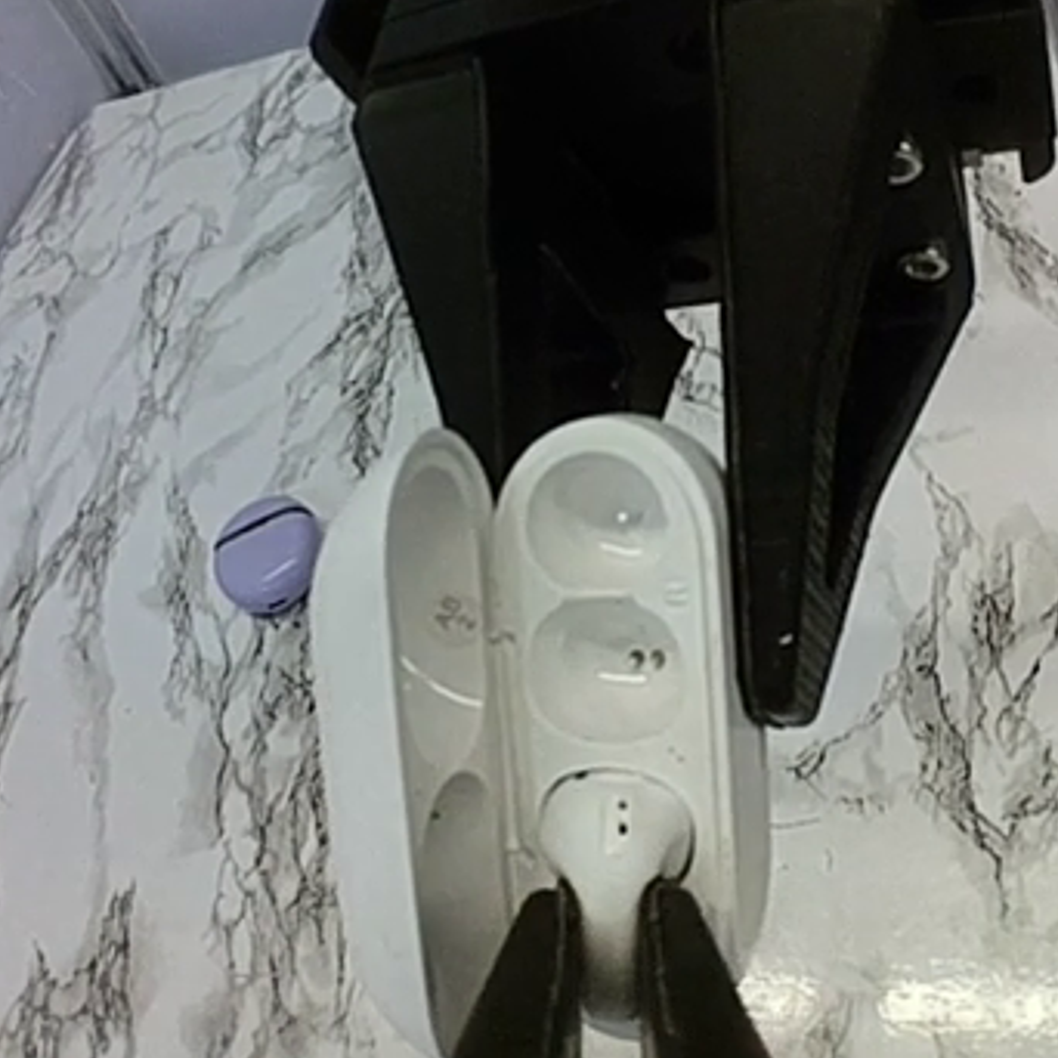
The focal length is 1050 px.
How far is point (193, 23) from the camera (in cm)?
77.1
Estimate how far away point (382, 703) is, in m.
0.09
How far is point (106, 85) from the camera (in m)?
0.79
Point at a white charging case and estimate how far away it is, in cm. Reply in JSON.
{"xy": [515, 648], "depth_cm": 10.2}
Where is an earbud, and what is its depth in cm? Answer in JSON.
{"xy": [614, 824], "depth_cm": 9.3}
